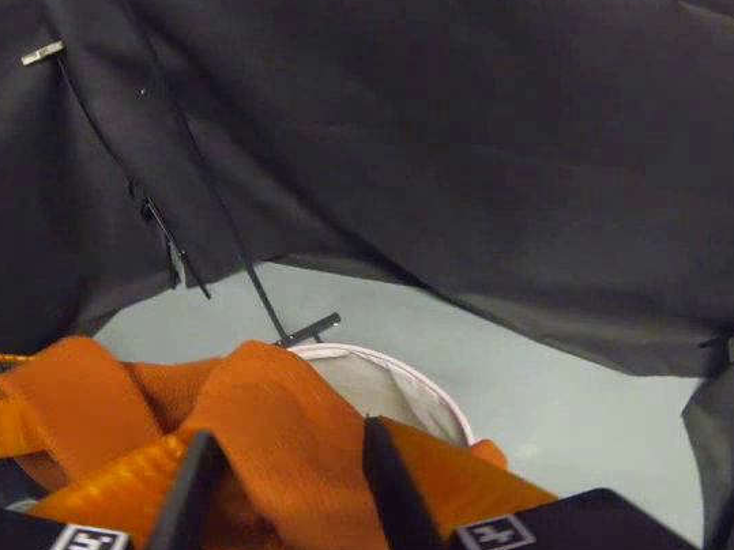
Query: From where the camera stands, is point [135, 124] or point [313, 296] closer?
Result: point [135, 124]
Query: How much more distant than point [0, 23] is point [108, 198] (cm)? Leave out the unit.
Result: 51.3
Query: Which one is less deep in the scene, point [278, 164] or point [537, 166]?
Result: point [537, 166]
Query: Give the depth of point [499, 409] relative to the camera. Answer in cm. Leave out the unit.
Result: 108.4
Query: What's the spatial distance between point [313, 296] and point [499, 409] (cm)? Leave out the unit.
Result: 68.1
